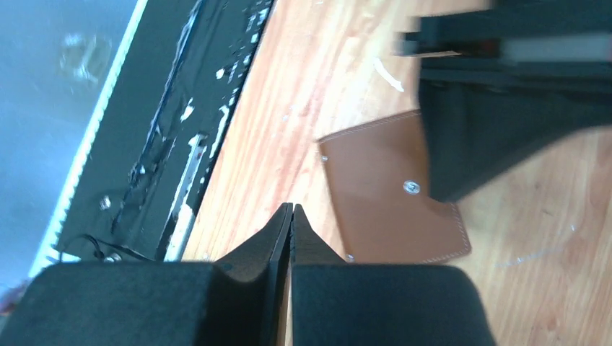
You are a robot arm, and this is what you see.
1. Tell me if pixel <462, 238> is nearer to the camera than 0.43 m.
Yes
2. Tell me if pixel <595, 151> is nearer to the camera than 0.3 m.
Yes
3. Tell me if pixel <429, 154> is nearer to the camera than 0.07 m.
No
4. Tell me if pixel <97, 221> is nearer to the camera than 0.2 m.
No
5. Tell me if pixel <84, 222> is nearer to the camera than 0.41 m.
Yes
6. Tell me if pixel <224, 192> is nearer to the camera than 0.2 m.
No
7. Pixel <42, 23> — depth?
Roughly 0.308 m from the viewpoint.
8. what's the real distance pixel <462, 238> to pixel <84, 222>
approx 0.306 m
